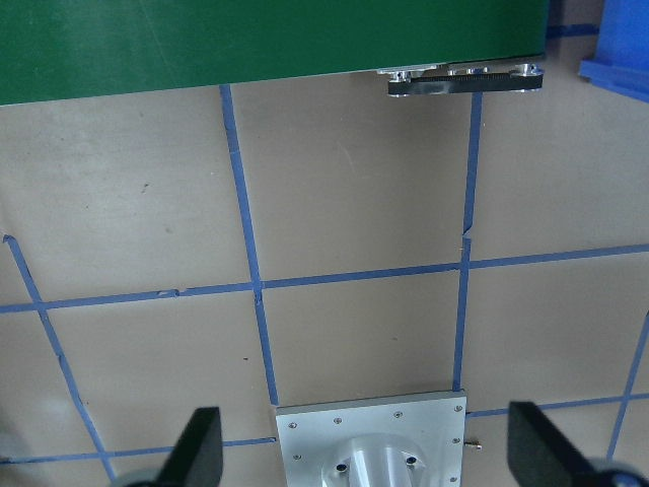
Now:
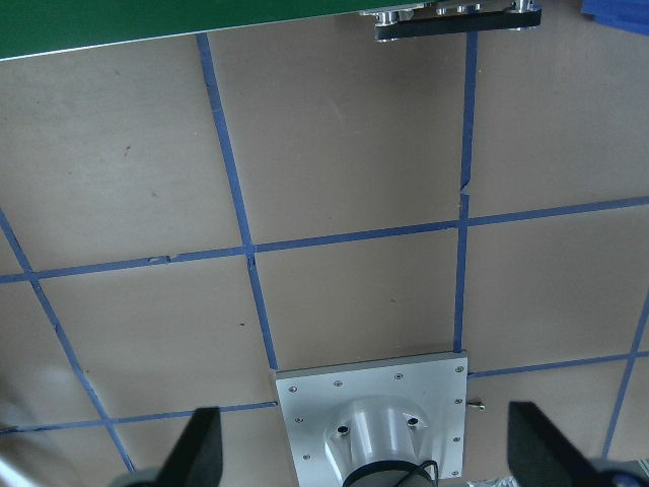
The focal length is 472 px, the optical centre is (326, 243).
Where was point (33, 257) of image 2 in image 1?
[44, 287]
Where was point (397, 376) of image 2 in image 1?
[396, 415]
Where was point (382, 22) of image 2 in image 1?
[396, 79]
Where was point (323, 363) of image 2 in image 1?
[324, 400]
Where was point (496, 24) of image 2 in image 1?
[502, 86]
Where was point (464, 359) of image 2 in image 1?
[463, 398]
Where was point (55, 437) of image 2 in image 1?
[48, 470]
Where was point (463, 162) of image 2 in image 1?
[466, 208]
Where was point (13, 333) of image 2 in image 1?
[16, 362]
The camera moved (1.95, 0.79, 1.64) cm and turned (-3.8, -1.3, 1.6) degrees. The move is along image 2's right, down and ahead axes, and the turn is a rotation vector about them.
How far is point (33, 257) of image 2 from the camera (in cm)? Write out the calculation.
Same point in image 1: (44, 287)
Lens distortion: small
Without the rotation = (44, 287) rotated by (3.8, 1.3, -1.6) degrees = (60, 263)
Disparity in x = 60 - 33 = 27 px
Pixels from centre = 60 - 326 = -266 px
Depth = (focal length × move right - pixels from centre × move ahead) / disparity = (472 × 1.95 - (-266) × 1.64) / 27 = (920.4 - (-436.24)) / 27 = 1356.64 / 27 = 50.2 cm
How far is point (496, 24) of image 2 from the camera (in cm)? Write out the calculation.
Same point in image 1: (502, 86)
Lens distortion: small
Without the rotation = (502, 86) rotated by (3.8, 1.3, -1.6) degrees = (514, 44)
Disparity in y = 44 - 24 = 20 px
Pixels from centre = 44 - 243 = -199 px
Depth = (focal length × move down - pixels from centre × move ahead) / disparity = (472 × 0.79 - (-199) × 1.64) / 20 = (372.88 - (-326.36)) / 20 = 699.24 / 20 = 35.0 cm
